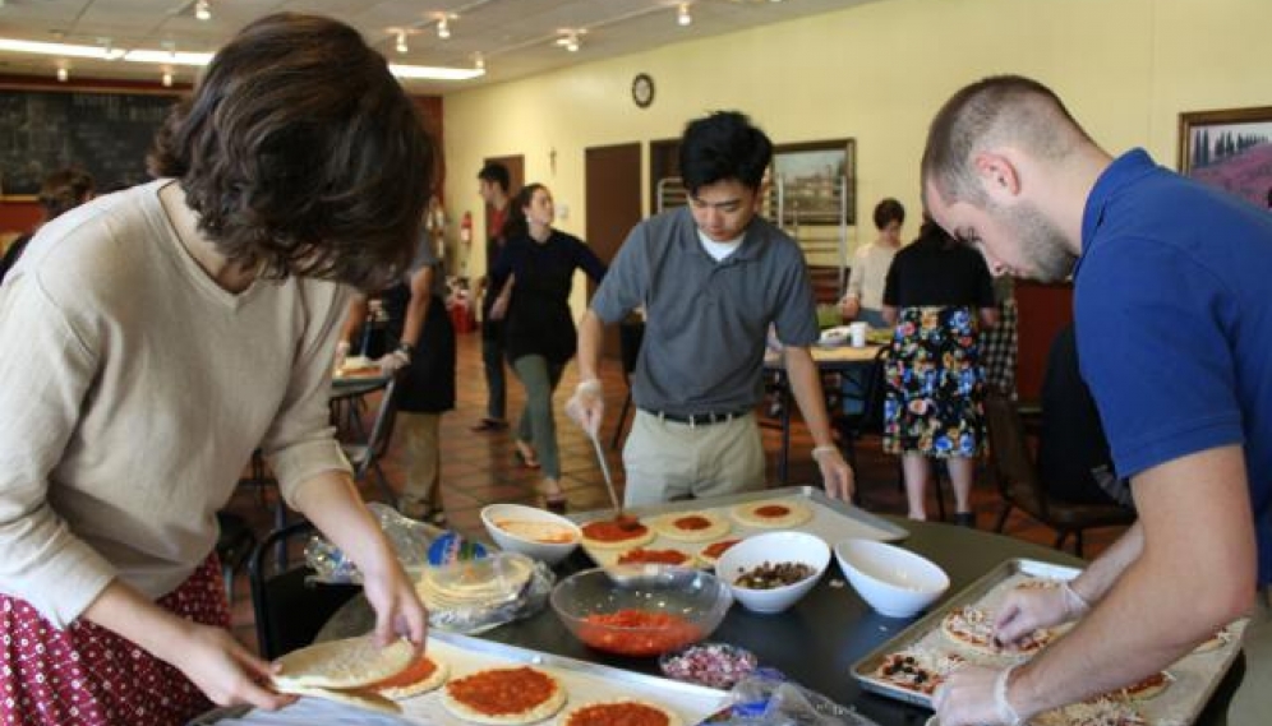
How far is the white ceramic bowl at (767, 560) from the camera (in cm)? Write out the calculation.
Edge pixels: (714, 567), (828, 567)
Physical span: about 20.3 cm
Span in the image = 828 - 714 = 114 px
Focal length: about 1050 px
Depth = focal length * physical span / span in the image = 1050 * 20.3 / 114 = 187.0 cm
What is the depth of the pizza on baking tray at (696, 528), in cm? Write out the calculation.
Edge pixels: (653, 528), (730, 525)
Physical span: about 16.0 cm
Span in the image = sqrt((730 - 653)^2 + (528 - 525)^2) = 77 px
Depth = focal length * physical span / span in the image = 1050 * 16.0 / 77 = 218.2 cm
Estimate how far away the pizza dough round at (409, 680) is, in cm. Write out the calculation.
Edge pixels: (386, 698), (442, 661)
Physical span: about 9.4 cm
Span in the image = sqrt((442 - 386)^2 + (698 - 661)^2) = 67 px
Depth = focal length * physical span / span in the image = 1050 * 9.4 / 67 = 147.3 cm
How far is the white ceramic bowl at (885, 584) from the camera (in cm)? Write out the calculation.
Edge pixels: (834, 546), (939, 598)
Physical span: about 20.0 cm
Span in the image = sqrt((939 - 834)^2 + (598 - 546)^2) = 117 px
Depth = focal length * physical span / span in the image = 1050 * 20.0 / 117 = 179.5 cm
